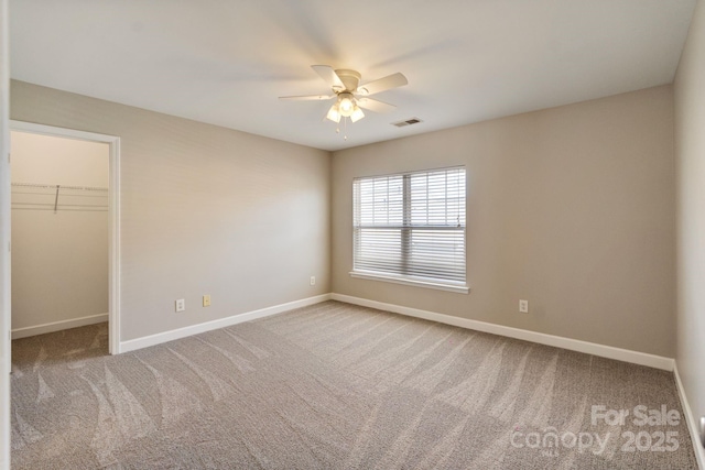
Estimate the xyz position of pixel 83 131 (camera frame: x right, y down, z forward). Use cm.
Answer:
(-243, -93, 287)

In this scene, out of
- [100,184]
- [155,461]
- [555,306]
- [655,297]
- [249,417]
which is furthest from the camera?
[100,184]

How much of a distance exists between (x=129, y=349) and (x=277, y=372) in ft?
5.26

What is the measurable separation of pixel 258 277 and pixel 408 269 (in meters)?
2.01

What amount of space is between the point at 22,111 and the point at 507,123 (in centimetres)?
442

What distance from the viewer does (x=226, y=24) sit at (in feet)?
6.15

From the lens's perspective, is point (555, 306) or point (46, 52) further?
point (555, 306)

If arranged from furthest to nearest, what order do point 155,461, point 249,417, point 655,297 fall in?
point 655,297 → point 249,417 → point 155,461

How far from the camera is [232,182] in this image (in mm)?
3922

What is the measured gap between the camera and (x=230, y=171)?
390 cm

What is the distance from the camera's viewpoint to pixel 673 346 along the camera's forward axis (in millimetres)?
2602

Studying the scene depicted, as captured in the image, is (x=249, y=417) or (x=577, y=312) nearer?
(x=249, y=417)

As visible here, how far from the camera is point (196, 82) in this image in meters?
2.60

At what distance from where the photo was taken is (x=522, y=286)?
11.0 feet

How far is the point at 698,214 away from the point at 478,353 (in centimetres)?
193

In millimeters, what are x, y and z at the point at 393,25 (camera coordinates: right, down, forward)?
(244, -1237, 1884)

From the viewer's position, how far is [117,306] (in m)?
3.04

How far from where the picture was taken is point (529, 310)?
333 centimetres

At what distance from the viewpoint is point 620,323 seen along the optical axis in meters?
2.84

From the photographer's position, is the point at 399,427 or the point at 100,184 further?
the point at 100,184

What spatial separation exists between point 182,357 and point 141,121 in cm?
235

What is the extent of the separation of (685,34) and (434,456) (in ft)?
9.50

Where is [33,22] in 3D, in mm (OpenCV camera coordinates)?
(-1853, -1235, 1853)
